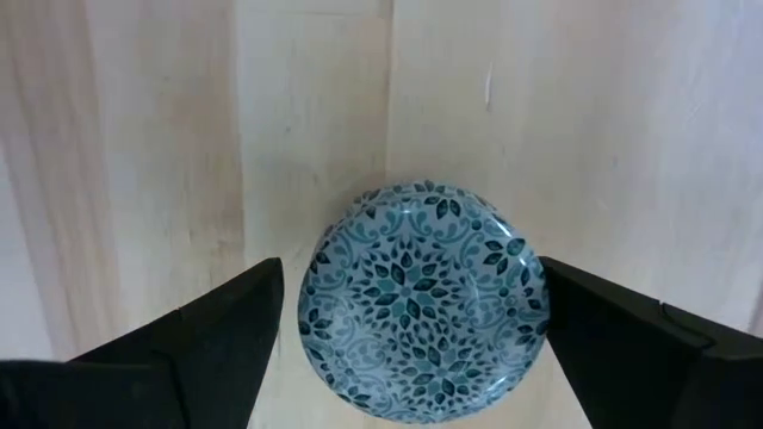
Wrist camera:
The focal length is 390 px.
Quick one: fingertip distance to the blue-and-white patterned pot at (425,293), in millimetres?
23 mm
